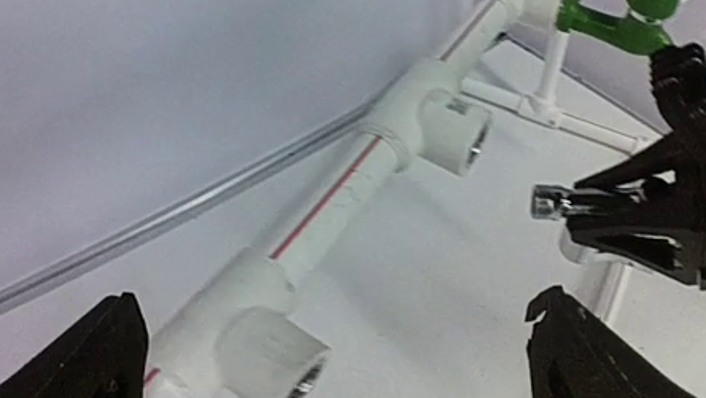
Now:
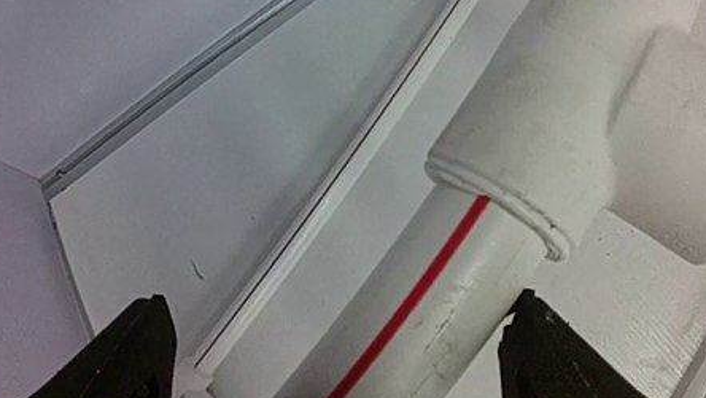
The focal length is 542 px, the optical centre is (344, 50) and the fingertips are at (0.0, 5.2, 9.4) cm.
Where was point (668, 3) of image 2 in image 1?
[264, 296]
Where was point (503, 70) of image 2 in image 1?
[177, 316]
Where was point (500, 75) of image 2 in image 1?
[175, 318]
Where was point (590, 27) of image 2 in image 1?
[216, 303]
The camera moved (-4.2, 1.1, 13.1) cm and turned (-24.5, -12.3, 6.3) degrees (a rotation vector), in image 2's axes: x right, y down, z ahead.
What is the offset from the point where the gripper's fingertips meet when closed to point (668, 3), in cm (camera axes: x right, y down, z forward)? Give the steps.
Match in image 1: (264, 296)
Lens distortion: too large to triangulate
Estimated depth: about 9.1 cm
Right of the camera: about 6.2 cm
Down from the camera: about -0.9 cm
From the fingertips = (right, down, depth) - fingertips = (6.2, -0.9, 9.1) - (0.0, 5.2, 9.4) = (6.2, -6.1, -0.3) cm
Between the fingers? no
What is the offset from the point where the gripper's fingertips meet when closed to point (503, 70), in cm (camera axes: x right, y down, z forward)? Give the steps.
Match in image 1: (177, 316)
Lens distortion: too large to triangulate
Estimated depth: about 9.7 cm
Right of the camera = (x - centre x) * depth / focal length = (503 - 344) * 9.7 / 542 = 2.8 cm
Down from the camera = (y - centre y) * depth / focal length = (70 - 50) * 9.7 / 542 = 0.4 cm
From the fingertips = (right, down, depth) - fingertips = (2.8, 0.4, 9.7) - (0.0, 5.2, 9.4) = (2.8, -4.8, 0.3) cm
Between the fingers? no
